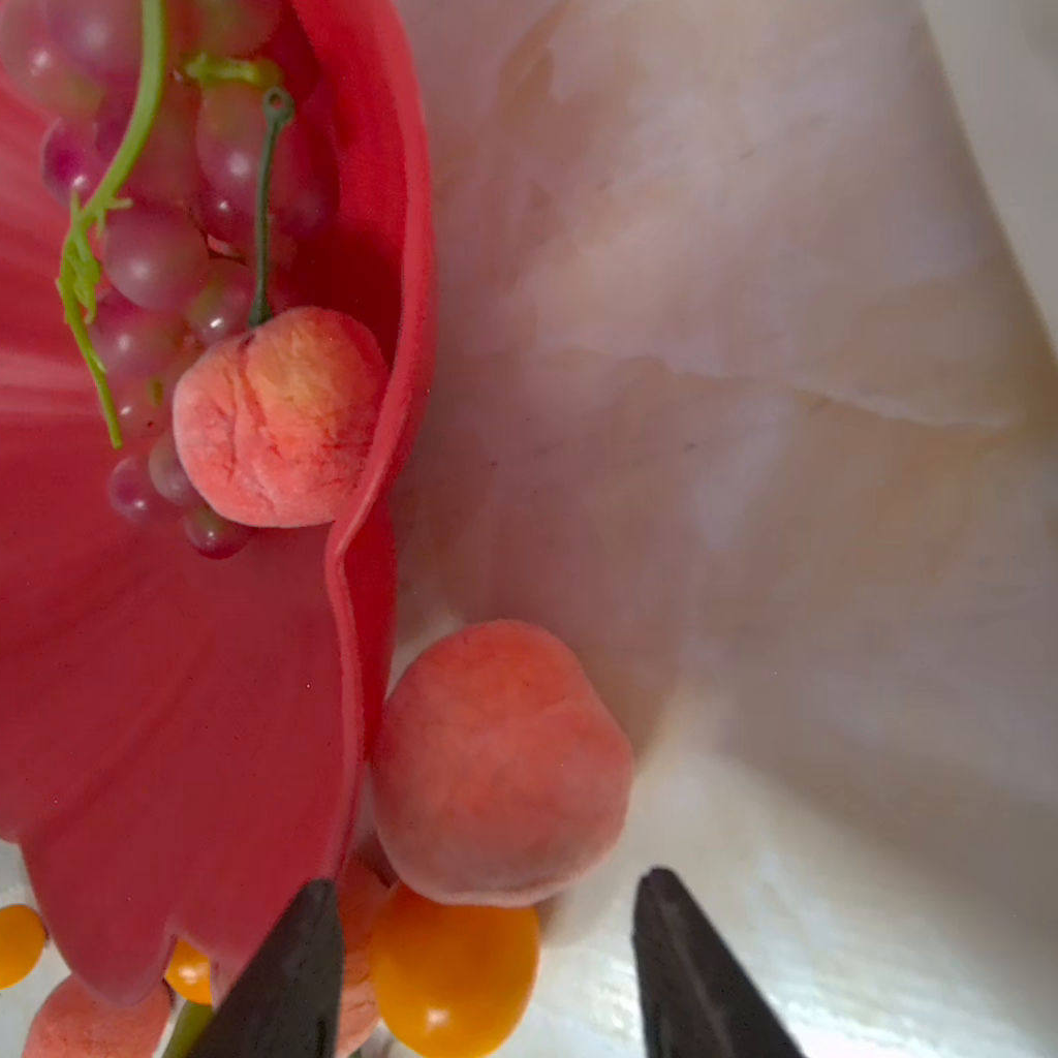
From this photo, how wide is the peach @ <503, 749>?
about 3.9 cm
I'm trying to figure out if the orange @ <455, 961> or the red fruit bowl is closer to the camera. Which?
the orange
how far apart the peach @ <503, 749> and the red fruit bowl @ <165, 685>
about 14.8 cm
